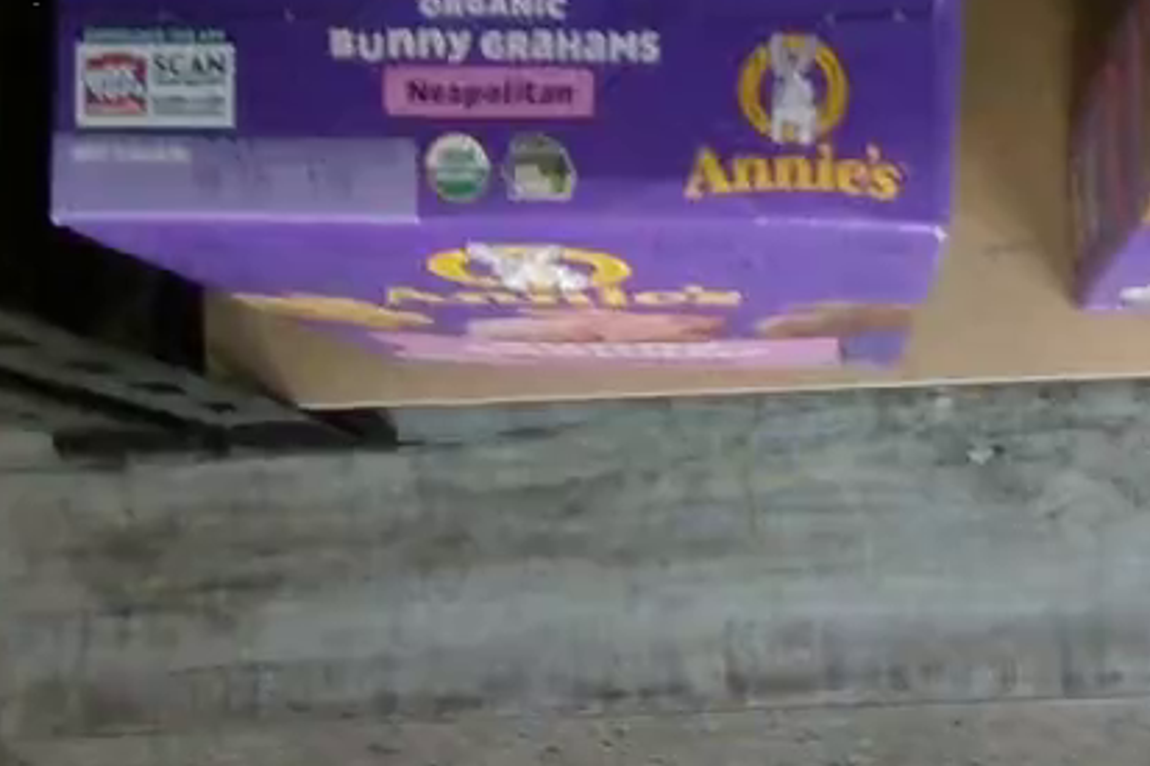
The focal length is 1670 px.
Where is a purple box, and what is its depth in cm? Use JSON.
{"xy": [452, 143], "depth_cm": 25.1}
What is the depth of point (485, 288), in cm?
29.9
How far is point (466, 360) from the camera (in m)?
0.424
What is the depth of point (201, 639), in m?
0.533
